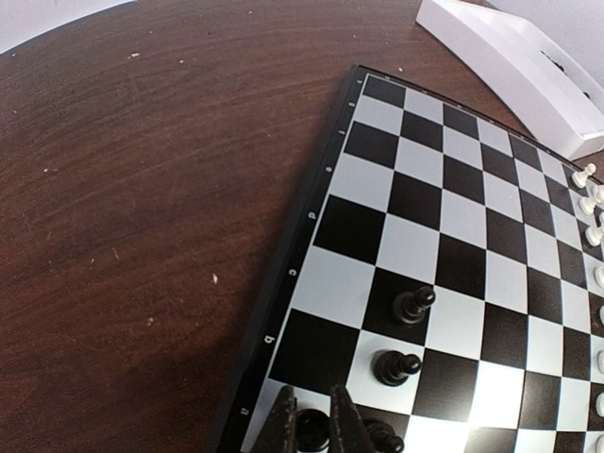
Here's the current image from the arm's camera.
Point (85, 234) lies at roughly 0.150 meters from the camera.
The distance between the lens and point (63, 404) is 0.107 meters.
Measured in 3D, the distance from point (85, 234) to point (534, 259) is 0.269 meters.
Between point (534, 259) and point (504, 77), the object deeper in the scene is point (504, 77).
The Euclidean distance from point (504, 77) to point (457, 431) measures 0.324 meters.
Along the camera's viewing axis, point (145, 191) is 0.169 meters out.
Between point (561, 165) and point (457, 431), the nearer to the camera turns out to be point (457, 431).
A straight line from point (561, 165) to point (145, 191) would be 0.327 meters long.
